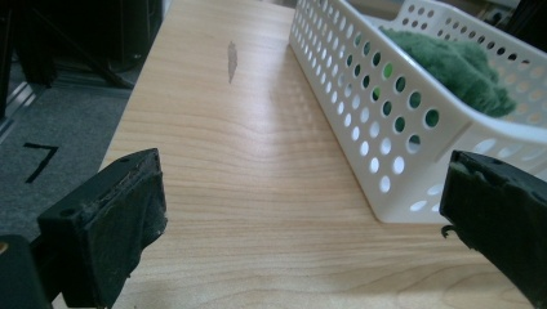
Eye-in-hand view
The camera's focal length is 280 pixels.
Query: Which is nearer in depth, the point at (379, 207) or the point at (494, 245)?
Result: the point at (494, 245)
Query: I want to know how far the point at (494, 97) is from the camera. Answer in mm. Roughly is fine. Don't use digits.
Result: two hundred four millimetres
Query: How far back from the lens is the point at (453, 260), in mm? Roughly is fine. Don't use digits.
Result: one hundred sixty millimetres
Query: What's the distance from my viewpoint to the point at (307, 184), in mm? Roughly is fine. Don't use digits.
Result: one hundred seventy-seven millimetres
Query: In terms of distance from the camera, does the point at (312, 13) exceed the point at (210, 197)? Write 1 for yes and 0 for no.
Result: 1
Query: Tell me how far it is between the point at (312, 13) and the point at (379, 207). Answer in mm. Roughly is fine. Don't use digits.
Result: one hundred ninety-eight millimetres
